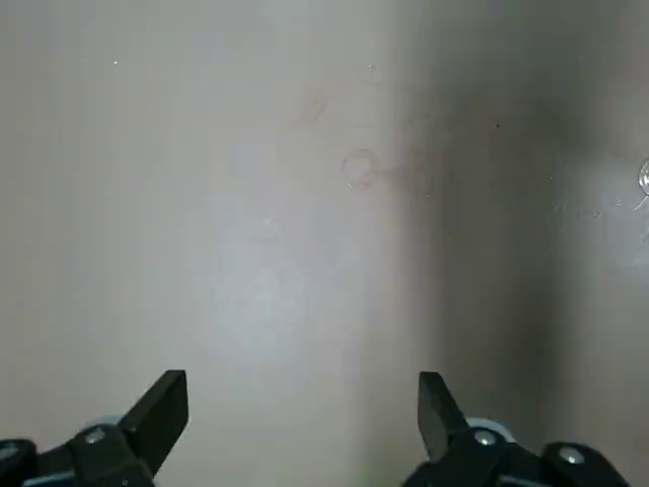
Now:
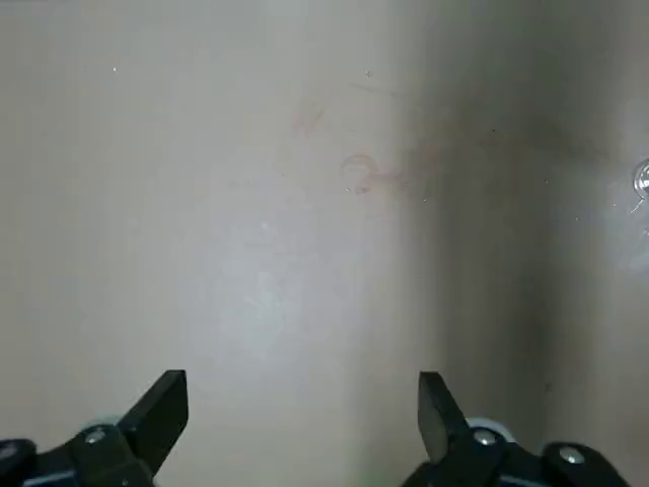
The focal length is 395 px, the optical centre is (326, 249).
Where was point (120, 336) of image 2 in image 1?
[119, 333]
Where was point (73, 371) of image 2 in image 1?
[72, 369]
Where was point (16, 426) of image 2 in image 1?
[15, 424]
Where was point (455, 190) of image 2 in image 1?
[458, 186]
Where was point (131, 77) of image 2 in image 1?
[131, 72]
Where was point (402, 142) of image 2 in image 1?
[403, 138]
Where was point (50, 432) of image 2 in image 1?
[49, 432]
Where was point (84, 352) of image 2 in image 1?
[84, 349]
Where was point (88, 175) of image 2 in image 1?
[88, 171]
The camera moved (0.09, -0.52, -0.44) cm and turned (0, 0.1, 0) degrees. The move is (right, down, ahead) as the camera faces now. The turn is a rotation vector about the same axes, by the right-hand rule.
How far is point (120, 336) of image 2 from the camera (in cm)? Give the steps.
In image 1: (119, 333)
Lens distortion: small
With the camera's turn undone = (119, 333) rotated by (0, -0.1, 0) degrees = (118, 333)
Disparity in y = 333 - 336 = -3 px, too small to triangulate
Depth ≈ 62.9 cm
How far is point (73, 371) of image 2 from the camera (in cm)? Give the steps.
In image 1: (72, 369)
Lens distortion: small
With the camera's turn undone = (72, 369) rotated by (0, -0.1, 0) degrees = (71, 369)
Disparity in x = 71 - 73 = -2 px, too small to triangulate
Depth ≈ 64.3 cm
